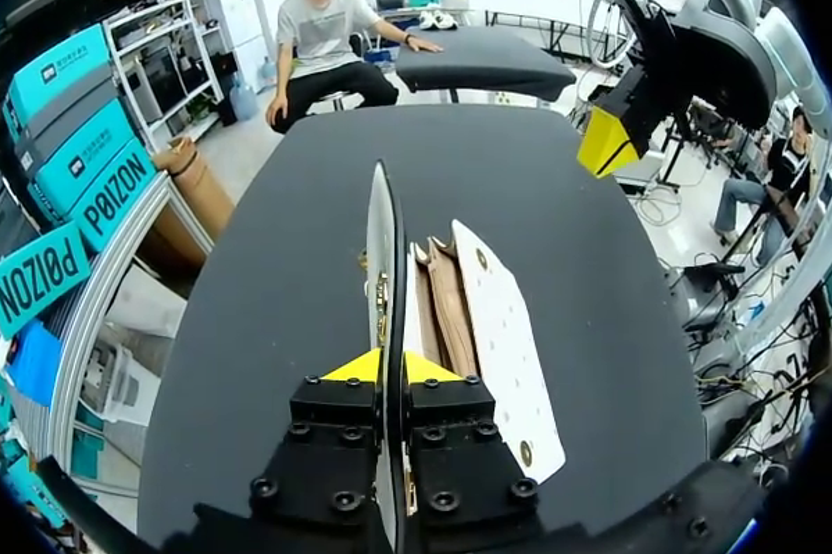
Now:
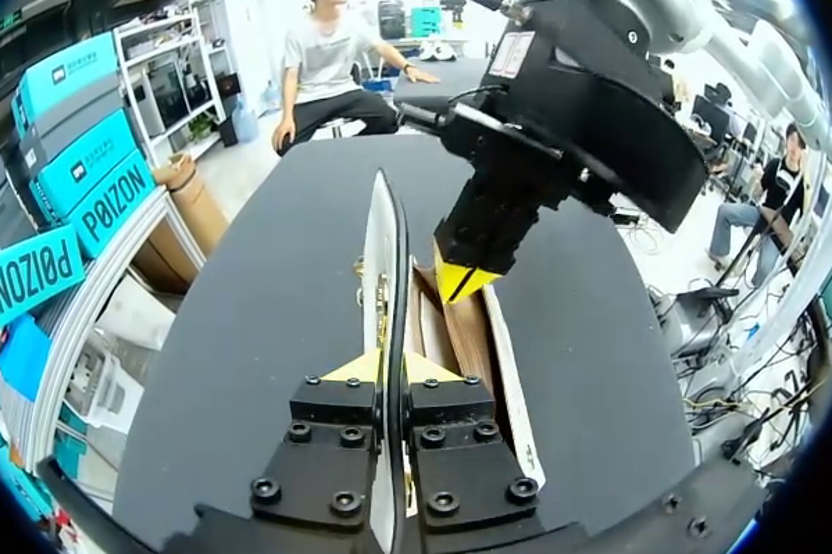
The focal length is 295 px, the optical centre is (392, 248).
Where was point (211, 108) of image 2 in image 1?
[208, 89]
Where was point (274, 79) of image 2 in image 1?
[270, 55]
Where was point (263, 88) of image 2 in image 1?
[259, 64]
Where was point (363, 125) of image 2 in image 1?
[362, 98]
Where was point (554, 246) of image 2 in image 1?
[569, 218]
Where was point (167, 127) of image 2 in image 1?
[164, 111]
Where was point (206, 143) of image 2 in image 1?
[205, 124]
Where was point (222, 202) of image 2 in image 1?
[226, 182]
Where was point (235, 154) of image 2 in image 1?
[235, 132]
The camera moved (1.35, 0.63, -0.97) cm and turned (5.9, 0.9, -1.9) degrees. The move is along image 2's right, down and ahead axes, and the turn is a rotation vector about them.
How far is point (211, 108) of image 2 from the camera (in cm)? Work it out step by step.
In image 1: (208, 89)
Lens distortion: too large to triangulate
Depth by eye ≈ 298.0 cm
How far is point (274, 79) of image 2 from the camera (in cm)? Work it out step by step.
In image 1: (270, 55)
Lens distortion: too large to triangulate
Depth by eye ≈ 381.3 cm
